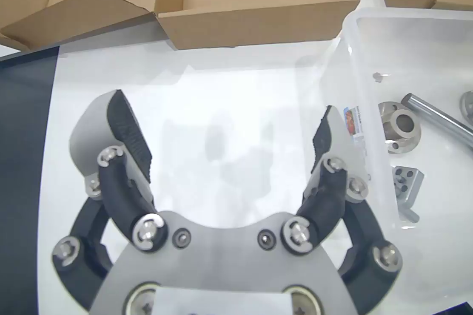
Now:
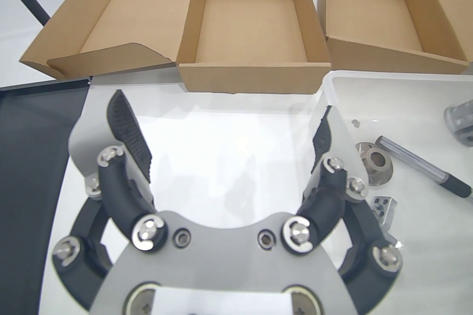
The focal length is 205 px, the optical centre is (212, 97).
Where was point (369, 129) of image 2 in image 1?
[395, 85]
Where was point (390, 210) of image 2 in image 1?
[415, 184]
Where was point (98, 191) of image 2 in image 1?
on the gripper
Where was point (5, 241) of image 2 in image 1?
[5, 226]
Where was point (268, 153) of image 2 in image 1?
[273, 119]
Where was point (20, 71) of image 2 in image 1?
hidden
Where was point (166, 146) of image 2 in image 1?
[154, 119]
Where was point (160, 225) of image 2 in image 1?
on the gripper
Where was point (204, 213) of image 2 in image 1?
[201, 191]
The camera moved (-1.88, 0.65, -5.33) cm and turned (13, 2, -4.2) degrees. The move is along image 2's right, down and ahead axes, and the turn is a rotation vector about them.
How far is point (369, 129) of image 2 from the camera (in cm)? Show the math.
In image 1: (395, 85)
Lens distortion: too large to triangulate
Estimated depth ≈ 28.6 cm
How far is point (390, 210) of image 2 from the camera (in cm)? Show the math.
In image 1: (415, 184)
Lens distortion: too large to triangulate
Estimated depth ≈ 21.9 cm
